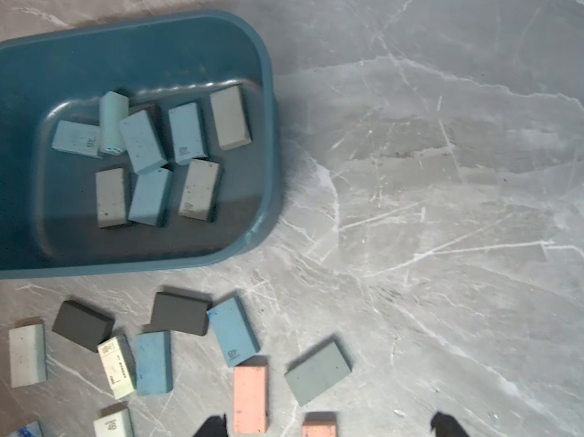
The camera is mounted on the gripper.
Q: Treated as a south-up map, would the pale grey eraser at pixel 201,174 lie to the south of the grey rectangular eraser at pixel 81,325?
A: Yes
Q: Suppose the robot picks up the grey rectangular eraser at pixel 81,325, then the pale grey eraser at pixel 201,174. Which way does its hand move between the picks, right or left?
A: Right
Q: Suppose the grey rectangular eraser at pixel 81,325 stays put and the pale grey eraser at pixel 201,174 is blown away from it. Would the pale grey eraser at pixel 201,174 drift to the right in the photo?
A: Yes
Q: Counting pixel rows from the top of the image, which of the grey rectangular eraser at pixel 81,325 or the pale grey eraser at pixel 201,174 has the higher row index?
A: The grey rectangular eraser
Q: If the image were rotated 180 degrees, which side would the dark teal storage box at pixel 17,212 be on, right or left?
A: Right
